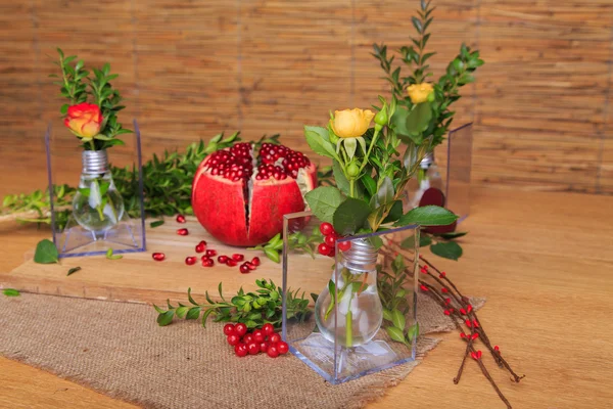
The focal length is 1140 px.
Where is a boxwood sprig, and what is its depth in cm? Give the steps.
Pixel: (239, 306)
Edge pixels: (157, 312), (307, 302)
Size in the image = sqrt((307 - 157)^2 + (312 - 302)^2) = 150 px
Real size ≈ 13.8 cm
Distance from the camera = focal length * real size / size in the image = 1140 * 13.8 / 150 = 104.9 cm
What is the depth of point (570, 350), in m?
1.028
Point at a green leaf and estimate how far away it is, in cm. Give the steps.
Pixel: (427, 217)
Edge pixels: (394, 223), (457, 216)
Size in the image = sqrt((457 - 394)^2 + (223 - 216)^2) = 63 px
Real size ≈ 5.2 cm
Distance from the camera = focal length * real size / size in the image = 1140 * 5.2 / 63 = 94.1 cm
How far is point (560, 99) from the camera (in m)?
1.681
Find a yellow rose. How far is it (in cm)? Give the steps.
Pixel: (351, 122)
Edge pixels: (331, 126), (374, 116)
Size in the image = sqrt((374 - 331)^2 + (126 - 116)^2) = 44 px
Real size ≈ 3.6 cm
Distance from the camera = focal length * real size / size in the image = 1140 * 3.6 / 44 = 93.3 cm
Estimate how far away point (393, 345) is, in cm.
99.5
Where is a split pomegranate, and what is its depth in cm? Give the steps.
Pixel: (250, 191)
Edge pixels: (195, 214), (314, 165)
Size in the image = sqrt((314 - 195)^2 + (214 - 165)^2) = 129 px
Real size ≈ 14.0 cm
Distance from the camera = focal length * real size / size in the image = 1140 * 14.0 / 129 = 123.7 cm
